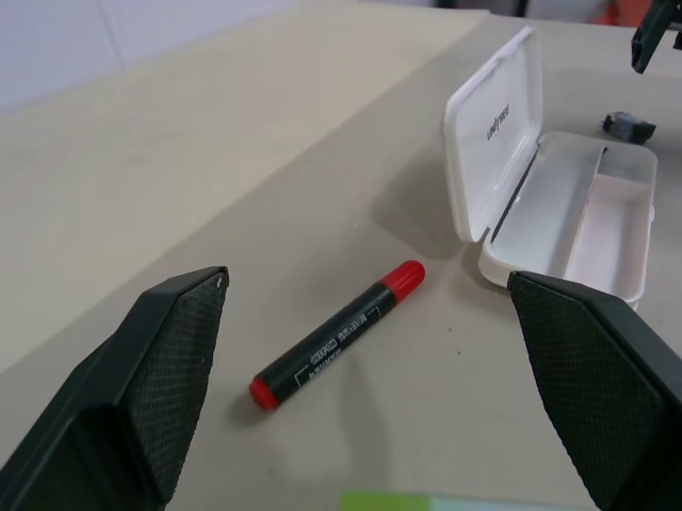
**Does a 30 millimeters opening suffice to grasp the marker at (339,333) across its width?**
yes

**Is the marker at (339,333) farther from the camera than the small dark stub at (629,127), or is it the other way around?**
the small dark stub

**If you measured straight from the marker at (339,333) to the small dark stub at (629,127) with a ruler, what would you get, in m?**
0.323 meters

